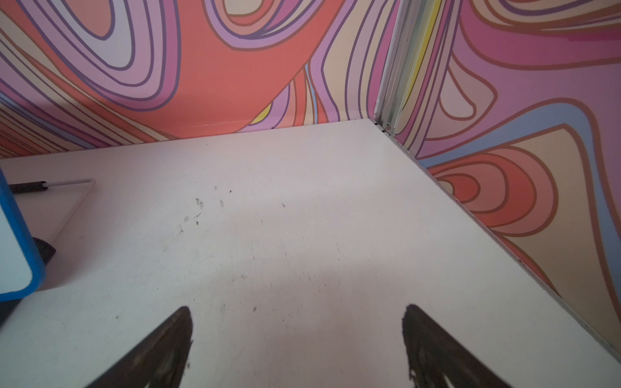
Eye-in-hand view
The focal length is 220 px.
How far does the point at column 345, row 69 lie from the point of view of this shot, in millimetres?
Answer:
Depth: 405 mm.
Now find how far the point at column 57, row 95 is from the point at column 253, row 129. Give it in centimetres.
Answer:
Around 29.7 cm.
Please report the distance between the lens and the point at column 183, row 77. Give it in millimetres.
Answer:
That's 355 mm.
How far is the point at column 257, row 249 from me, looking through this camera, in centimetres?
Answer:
The camera is 22.0 cm from the point at column 257, row 249.
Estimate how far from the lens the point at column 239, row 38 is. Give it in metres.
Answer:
The point at column 239, row 38 sits about 0.342 m away.
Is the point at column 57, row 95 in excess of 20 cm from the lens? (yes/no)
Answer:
Yes.
